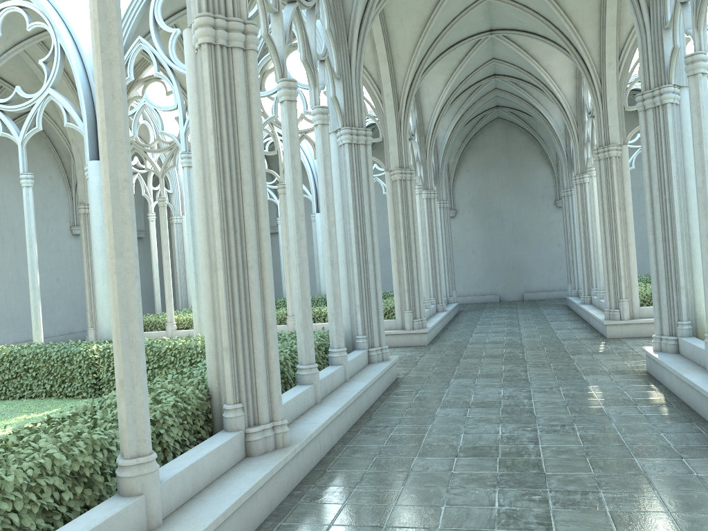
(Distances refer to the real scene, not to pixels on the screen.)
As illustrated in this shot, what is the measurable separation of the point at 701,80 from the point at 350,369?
18.3 ft

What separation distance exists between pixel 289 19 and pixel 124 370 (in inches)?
201

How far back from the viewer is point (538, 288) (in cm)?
2574

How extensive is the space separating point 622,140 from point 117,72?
11799 mm

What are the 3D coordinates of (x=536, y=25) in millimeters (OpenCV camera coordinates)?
(4255, -5575, 14267)

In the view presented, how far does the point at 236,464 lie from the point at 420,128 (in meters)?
14.9

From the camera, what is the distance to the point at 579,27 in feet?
41.8

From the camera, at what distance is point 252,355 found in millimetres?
5228

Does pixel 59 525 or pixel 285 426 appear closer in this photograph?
pixel 59 525

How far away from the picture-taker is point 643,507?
439 cm

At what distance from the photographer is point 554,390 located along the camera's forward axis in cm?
834

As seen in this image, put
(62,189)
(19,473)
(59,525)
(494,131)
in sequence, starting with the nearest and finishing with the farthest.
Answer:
(19,473) < (59,525) < (62,189) < (494,131)

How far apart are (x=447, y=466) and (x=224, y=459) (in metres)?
2.06

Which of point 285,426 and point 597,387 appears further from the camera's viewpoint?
point 597,387

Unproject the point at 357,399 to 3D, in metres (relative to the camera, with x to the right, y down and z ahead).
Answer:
(0.04, 1.65, 7.57)

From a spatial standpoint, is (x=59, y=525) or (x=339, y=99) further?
(x=339, y=99)

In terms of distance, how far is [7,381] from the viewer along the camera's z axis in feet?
34.3

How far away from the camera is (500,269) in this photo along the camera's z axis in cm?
2613

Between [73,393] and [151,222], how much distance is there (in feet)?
33.1

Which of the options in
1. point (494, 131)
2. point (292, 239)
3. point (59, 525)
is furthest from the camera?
point (494, 131)

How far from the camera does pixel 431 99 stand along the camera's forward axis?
1801 cm

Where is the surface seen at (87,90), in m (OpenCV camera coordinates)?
(-4.80, -3.15, 11.03)

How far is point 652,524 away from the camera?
13.5ft
